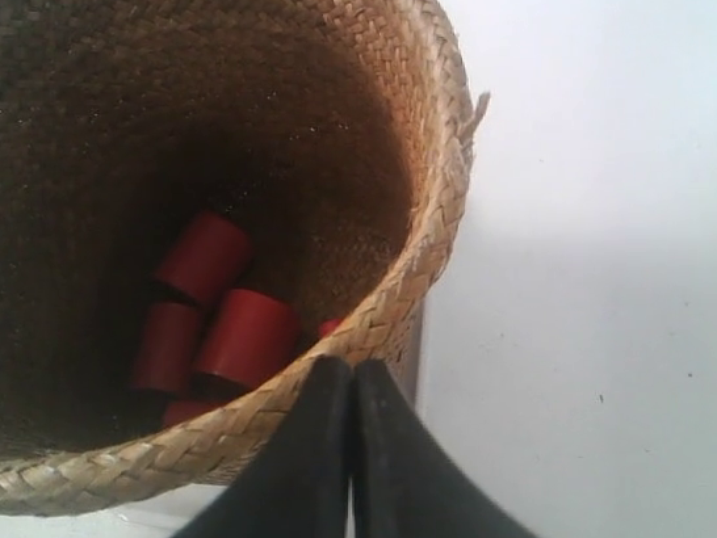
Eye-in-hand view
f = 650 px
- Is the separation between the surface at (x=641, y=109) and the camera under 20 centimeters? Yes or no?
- no
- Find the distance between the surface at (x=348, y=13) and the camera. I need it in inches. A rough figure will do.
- roughly 12 inches
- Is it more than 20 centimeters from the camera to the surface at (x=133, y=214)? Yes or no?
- yes
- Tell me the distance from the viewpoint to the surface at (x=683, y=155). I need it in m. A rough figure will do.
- roughly 0.50 meters
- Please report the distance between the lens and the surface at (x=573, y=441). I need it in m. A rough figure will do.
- roughly 0.41 meters
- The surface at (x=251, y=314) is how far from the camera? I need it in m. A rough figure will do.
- roughly 0.42 meters
